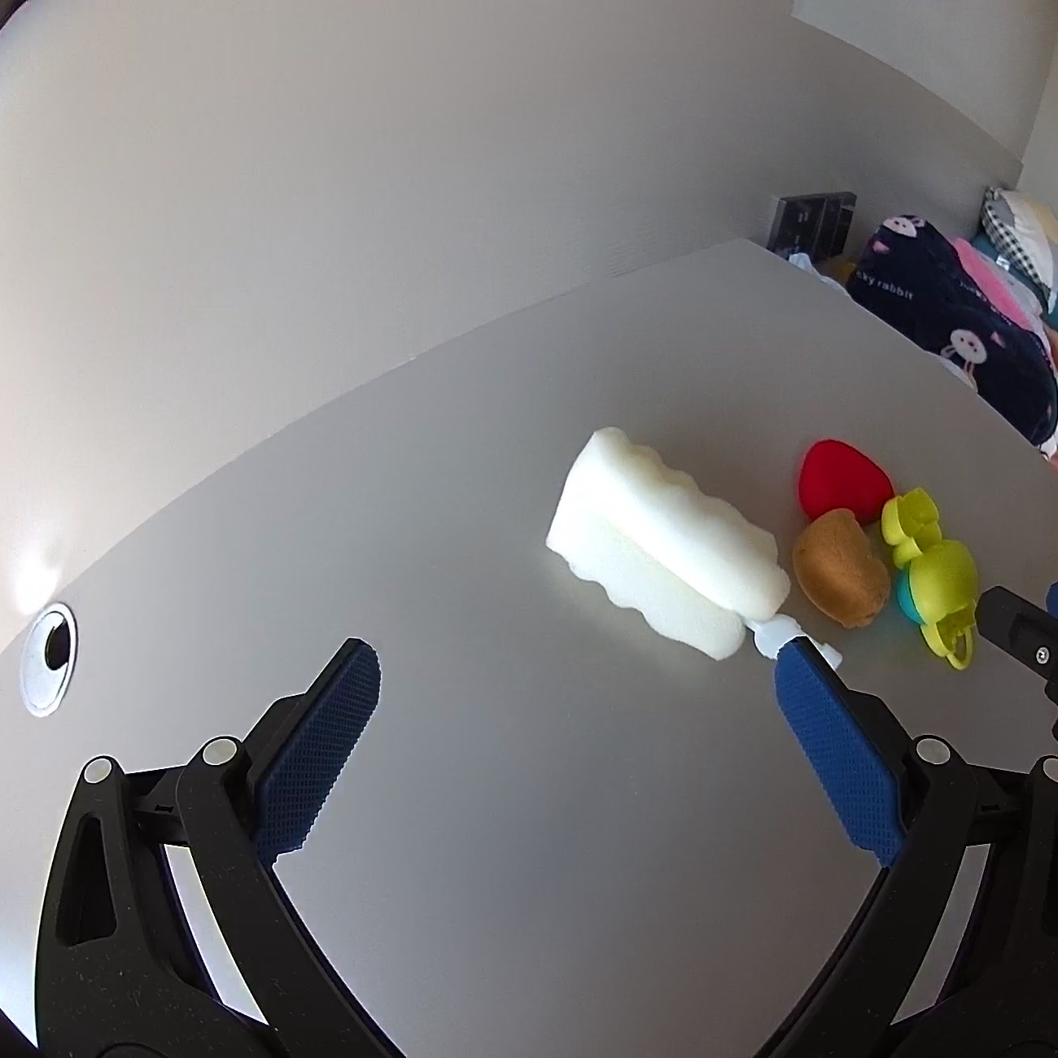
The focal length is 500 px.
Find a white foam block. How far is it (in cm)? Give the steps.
Position in the image: (670, 553)
Edges: (566, 479), (765, 620)
Apparent size = sqrt((765 - 566)^2 + (620 - 479)^2) = 244 px
Physical size ≈ 8.3 cm
Distance = focal length * physical size / apparent size = 500 * 8.3 / 244 = 17.0 cm
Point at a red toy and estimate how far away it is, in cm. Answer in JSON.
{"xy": [837, 475], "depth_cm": 19.7}
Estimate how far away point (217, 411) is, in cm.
19.2
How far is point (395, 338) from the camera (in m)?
0.24
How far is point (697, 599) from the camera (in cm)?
15.9
